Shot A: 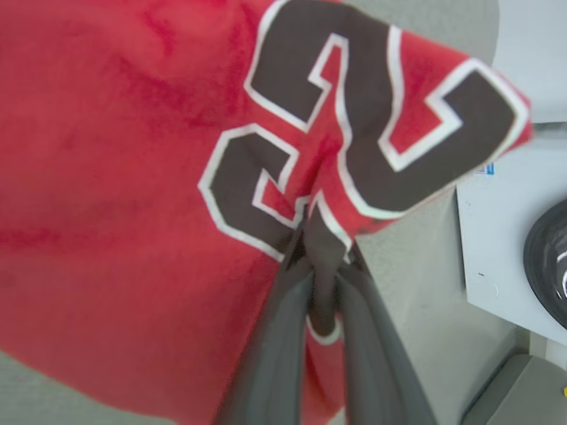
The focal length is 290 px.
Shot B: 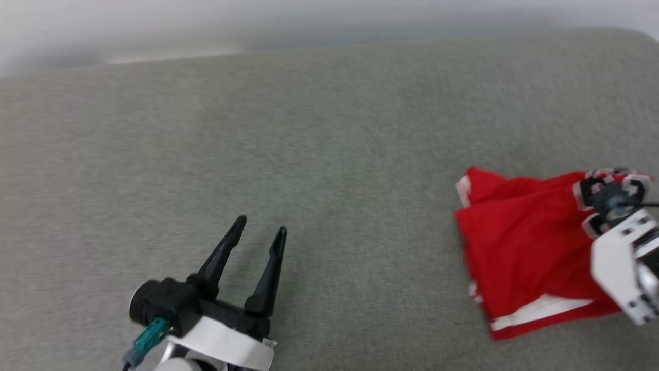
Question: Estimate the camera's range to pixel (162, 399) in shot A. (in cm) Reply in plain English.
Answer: Depth: 11.3 centimetres.

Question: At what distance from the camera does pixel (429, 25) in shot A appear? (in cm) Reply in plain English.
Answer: The depth is 19.8 centimetres.

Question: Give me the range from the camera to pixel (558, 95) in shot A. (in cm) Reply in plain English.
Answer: 56.9 centimetres or so.

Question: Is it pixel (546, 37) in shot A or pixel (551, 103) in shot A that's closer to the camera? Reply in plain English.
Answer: Pixel (546, 37) in shot A.

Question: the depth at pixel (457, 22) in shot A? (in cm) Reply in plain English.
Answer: Pixel (457, 22) in shot A sits about 21.6 centimetres away.

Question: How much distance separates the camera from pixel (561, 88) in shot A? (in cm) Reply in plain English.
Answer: I'd say 54.9 centimetres.

